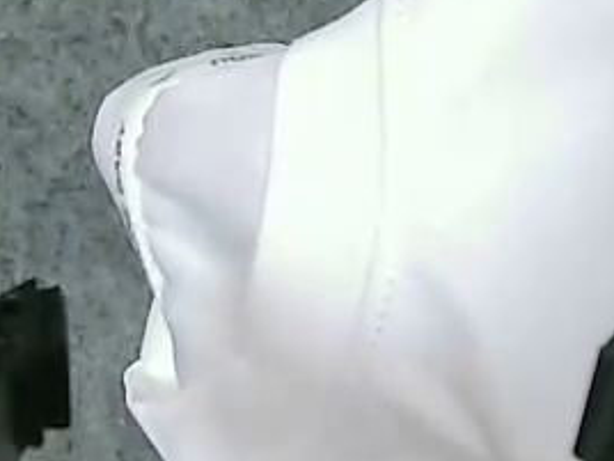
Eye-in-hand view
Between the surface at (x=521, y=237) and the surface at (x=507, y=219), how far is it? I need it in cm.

0.3

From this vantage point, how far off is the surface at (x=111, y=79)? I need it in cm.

21.7

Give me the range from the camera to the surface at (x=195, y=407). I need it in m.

0.170

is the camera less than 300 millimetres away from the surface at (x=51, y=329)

yep

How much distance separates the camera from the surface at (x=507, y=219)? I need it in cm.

14.6

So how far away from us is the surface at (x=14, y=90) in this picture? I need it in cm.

21.2

